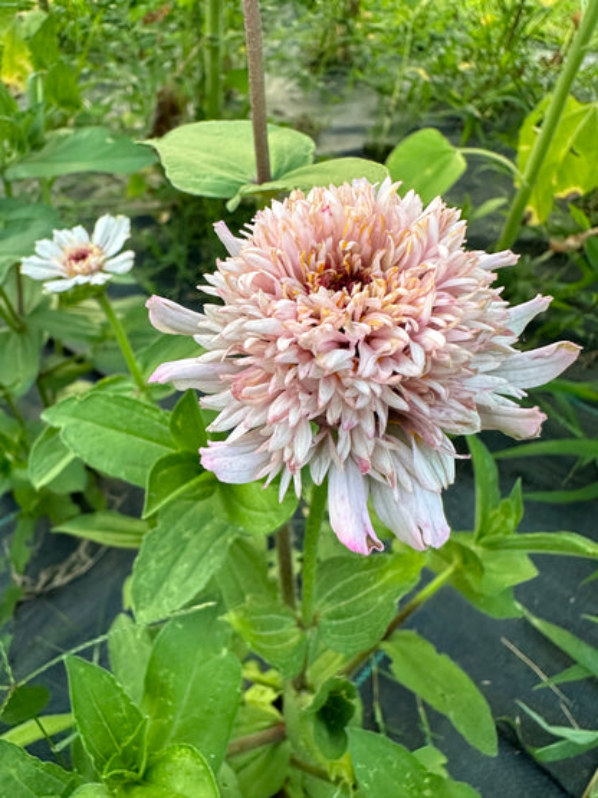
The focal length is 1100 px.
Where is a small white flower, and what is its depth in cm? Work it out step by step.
Position in the image: (81, 255)
Endpoints: (23, 273), (130, 233)
Span in the image = sqrt((130 - 23)^2 + (273 - 233)^2) = 114 px
Actual span ≈ 4.3 cm
Depth = focal length * actual span / span in the image = 1100 * 4.3 / 114 = 41.5 cm
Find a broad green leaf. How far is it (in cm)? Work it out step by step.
Position in the image: (226, 156)
Endpoints: (161, 160), (314, 148)
Span in the image = sqrt((314 - 161)^2 + (160 - 148)^2) = 153 px
Actual span ≈ 5.1 cm
Depth = focal length * actual span / span in the image = 1100 * 5.1 / 153 = 36.7 cm
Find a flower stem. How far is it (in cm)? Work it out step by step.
Position in the image: (312, 551)
Endpoints: (305, 626), (324, 480)
Span in the image = sqrt((324 - 305)^2 + (626 - 480)^2) = 147 px
Actual span ≈ 4.1 cm
Depth = focal length * actual span / span in the image = 1100 * 4.1 / 147 = 30.7 cm
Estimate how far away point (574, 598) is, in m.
0.480
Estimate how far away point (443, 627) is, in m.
0.490
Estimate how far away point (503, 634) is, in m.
0.479
